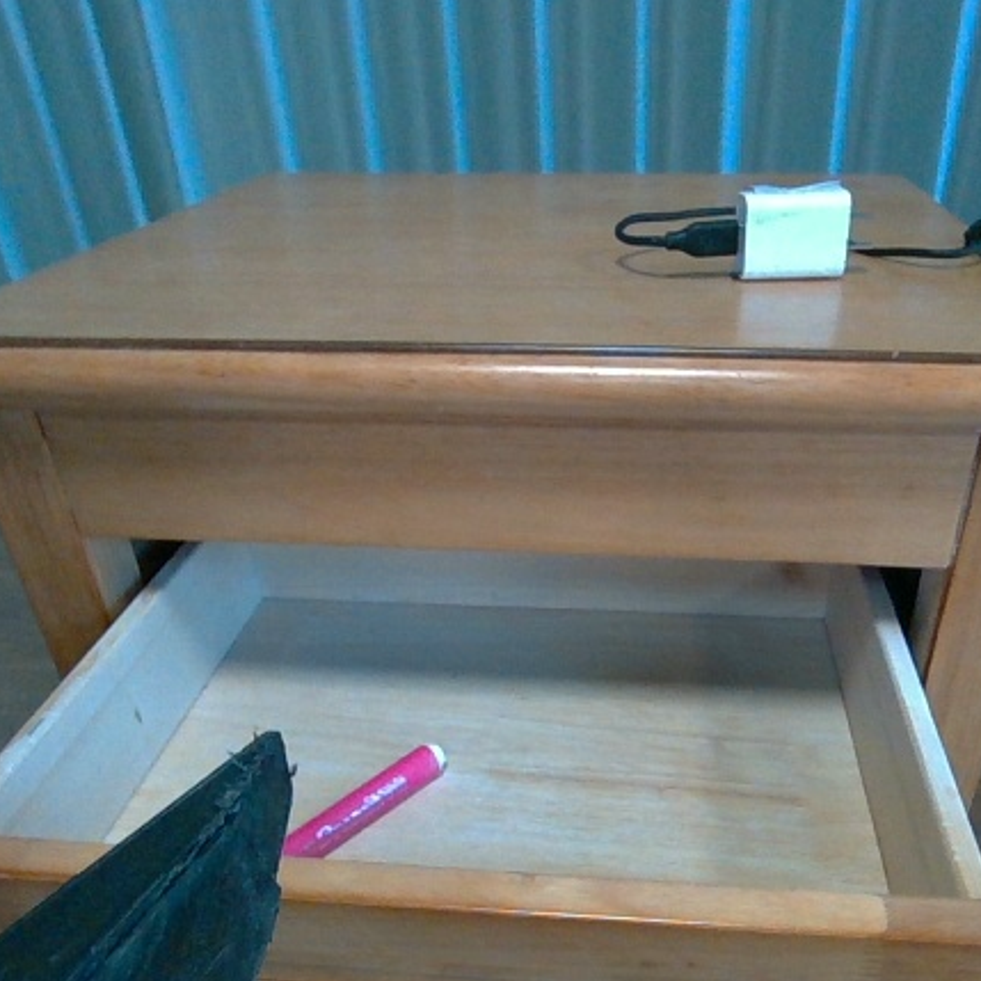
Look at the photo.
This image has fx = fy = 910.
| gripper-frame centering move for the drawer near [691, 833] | Right 4.3 centimetres; down 23.4 centimetres. |
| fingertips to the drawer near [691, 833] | 31.5 centimetres. |
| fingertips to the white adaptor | 35.4 centimetres. |
